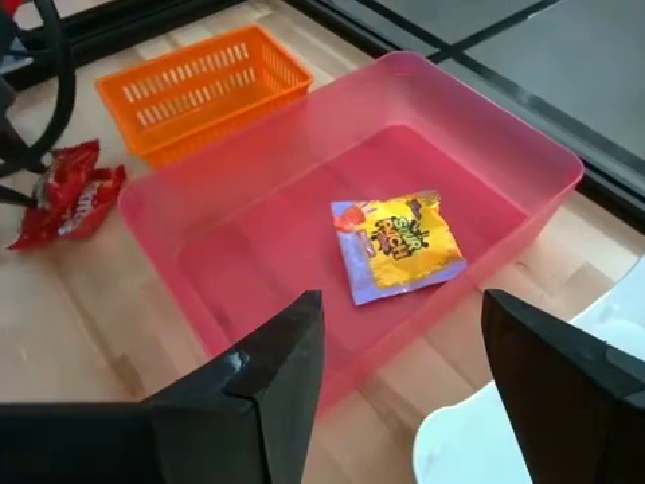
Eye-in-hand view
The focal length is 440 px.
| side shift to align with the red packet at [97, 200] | Left: 232 millimetres. |
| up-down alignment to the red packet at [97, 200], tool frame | Down: 37 millimetres. |
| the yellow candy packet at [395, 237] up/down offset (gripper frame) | Down: 54 millimetres. |
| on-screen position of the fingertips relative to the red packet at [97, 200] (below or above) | Below. |
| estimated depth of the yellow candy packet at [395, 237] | 317 millimetres. |
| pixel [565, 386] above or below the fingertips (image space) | Below. |
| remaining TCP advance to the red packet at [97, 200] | 238 millimetres. |
